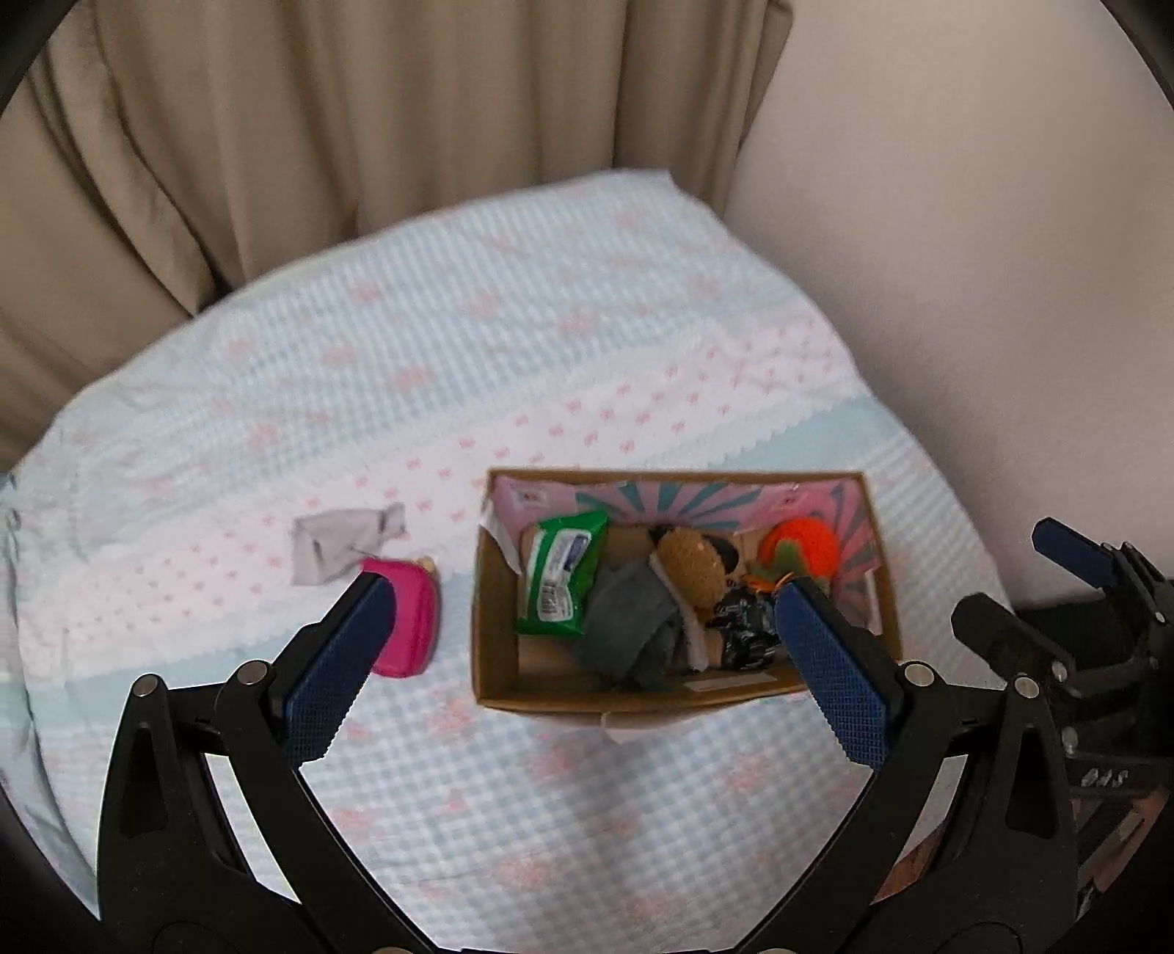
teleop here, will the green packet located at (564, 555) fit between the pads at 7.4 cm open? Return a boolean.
True
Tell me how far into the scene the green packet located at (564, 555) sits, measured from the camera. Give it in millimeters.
About 355 mm
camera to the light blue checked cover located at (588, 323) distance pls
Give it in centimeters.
About 53.7 cm
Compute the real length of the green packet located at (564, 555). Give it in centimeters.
About 10.0 cm
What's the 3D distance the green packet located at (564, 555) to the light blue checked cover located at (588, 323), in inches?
About 11.9 in
